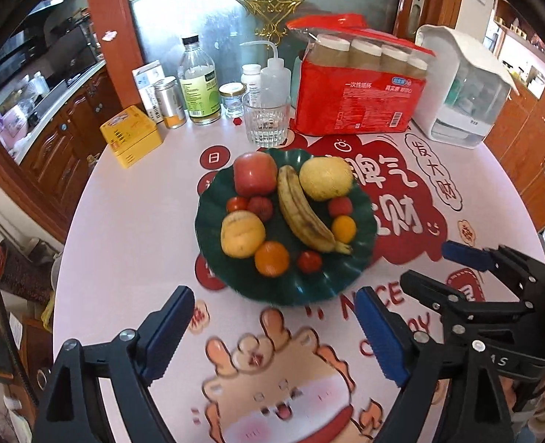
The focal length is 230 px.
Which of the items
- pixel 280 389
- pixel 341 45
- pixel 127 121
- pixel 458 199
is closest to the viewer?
pixel 280 389

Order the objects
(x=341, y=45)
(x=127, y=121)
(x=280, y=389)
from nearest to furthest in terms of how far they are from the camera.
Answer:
(x=280, y=389)
(x=341, y=45)
(x=127, y=121)

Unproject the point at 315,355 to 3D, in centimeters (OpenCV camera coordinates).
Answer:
(4.8, 15.2, 22.1)

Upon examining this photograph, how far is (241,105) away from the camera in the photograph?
1.400 ft

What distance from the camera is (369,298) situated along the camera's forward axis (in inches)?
3.88

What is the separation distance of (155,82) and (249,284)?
0.468m

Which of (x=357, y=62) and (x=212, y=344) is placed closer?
(x=212, y=344)

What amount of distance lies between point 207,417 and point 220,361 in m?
0.077

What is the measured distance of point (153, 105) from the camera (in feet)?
1.354

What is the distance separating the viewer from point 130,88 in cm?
39.1

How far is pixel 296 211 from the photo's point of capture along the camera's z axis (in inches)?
10.62

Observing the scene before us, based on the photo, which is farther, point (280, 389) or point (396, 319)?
point (280, 389)

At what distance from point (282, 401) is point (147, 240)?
0.918 feet

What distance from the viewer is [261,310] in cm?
25.0

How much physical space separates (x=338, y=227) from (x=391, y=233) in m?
0.099

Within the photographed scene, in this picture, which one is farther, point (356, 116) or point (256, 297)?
point (356, 116)

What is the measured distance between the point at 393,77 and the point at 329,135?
17.8cm

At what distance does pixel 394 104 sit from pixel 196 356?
1.727 feet

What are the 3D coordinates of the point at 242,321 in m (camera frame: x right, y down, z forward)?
(-0.034, 0.116, 0.243)

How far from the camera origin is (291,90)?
1.303 feet

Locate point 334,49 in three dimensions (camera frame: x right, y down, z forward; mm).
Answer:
(93, -259, 260)

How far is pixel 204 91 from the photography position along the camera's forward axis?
1.208 ft

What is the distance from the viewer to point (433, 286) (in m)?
0.115
